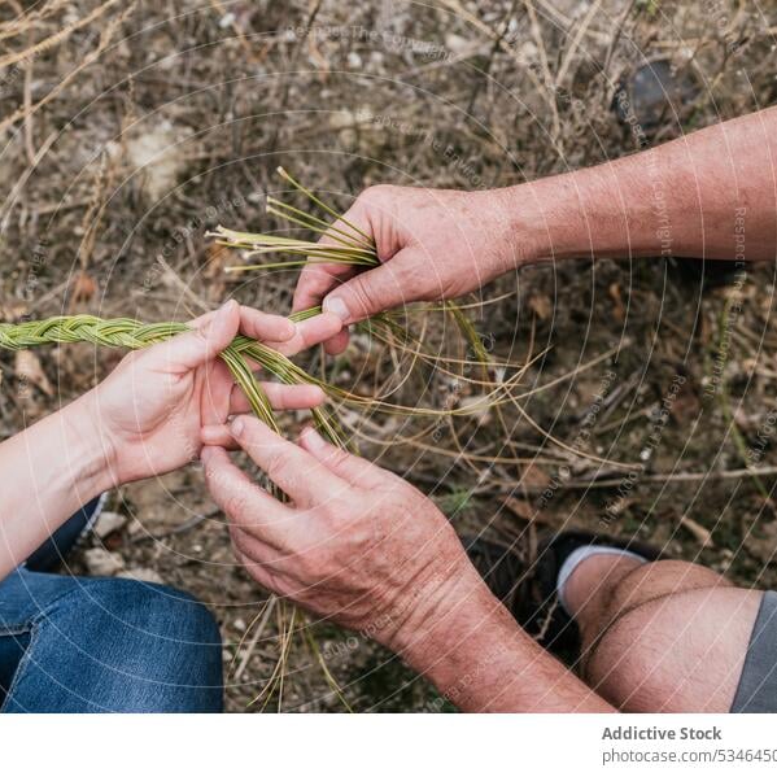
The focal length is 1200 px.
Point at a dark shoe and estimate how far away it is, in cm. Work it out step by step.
Position in the image: (540, 583)
Opposite edges: (483, 577), (659, 559)
Apparent size = sqrt((659 - 483)**2 + (577 - 559)**2) = 177 px
Physical size ~ 14.4 cm
Distance from the camera = focal length * physical size / apparent size = 1200 * 14.4 / 177 = 97.6 cm
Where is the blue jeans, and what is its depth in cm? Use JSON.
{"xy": [88, 649], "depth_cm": 83.2}
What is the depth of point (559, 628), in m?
0.968
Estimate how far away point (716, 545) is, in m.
0.982
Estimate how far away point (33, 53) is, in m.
1.011
